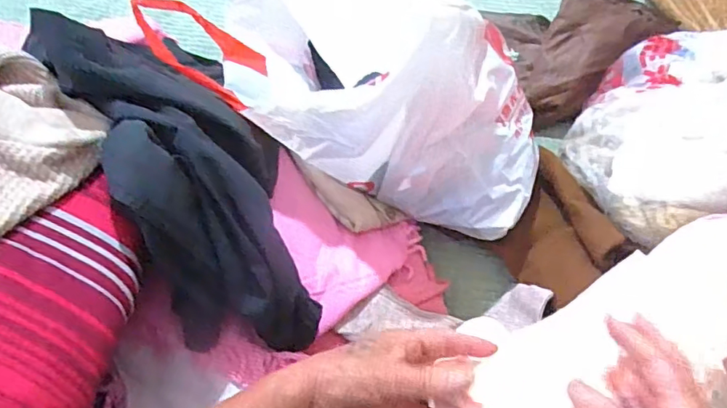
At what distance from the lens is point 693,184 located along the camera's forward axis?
0.53m

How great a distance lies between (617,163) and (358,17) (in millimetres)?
349

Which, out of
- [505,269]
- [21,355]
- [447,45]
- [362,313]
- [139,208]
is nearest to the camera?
[21,355]

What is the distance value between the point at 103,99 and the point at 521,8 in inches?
30.74

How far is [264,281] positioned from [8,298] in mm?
168

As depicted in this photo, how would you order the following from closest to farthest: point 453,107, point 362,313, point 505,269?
point 453,107, point 362,313, point 505,269

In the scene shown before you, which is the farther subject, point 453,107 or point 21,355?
point 453,107

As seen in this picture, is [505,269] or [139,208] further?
[505,269]

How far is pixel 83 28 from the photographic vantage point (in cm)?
45.2

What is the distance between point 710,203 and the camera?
52.2 cm

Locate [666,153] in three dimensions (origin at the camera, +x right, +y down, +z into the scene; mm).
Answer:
(327, -55, 562)

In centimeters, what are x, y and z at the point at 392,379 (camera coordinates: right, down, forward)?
(1.9, 10.7, 33.3)

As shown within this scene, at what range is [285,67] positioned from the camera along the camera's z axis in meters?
0.64

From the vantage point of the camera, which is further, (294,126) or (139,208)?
(294,126)

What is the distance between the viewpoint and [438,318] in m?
0.56

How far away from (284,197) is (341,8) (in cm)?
24.7

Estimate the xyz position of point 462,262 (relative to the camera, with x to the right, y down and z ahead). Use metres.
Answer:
(0.117, 0.068, 0.631)

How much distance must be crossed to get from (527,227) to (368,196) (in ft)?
0.61

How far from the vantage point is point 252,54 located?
613mm

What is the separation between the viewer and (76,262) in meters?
0.41

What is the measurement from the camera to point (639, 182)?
1.845 feet

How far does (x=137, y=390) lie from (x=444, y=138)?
0.36m

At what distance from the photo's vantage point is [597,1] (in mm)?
700
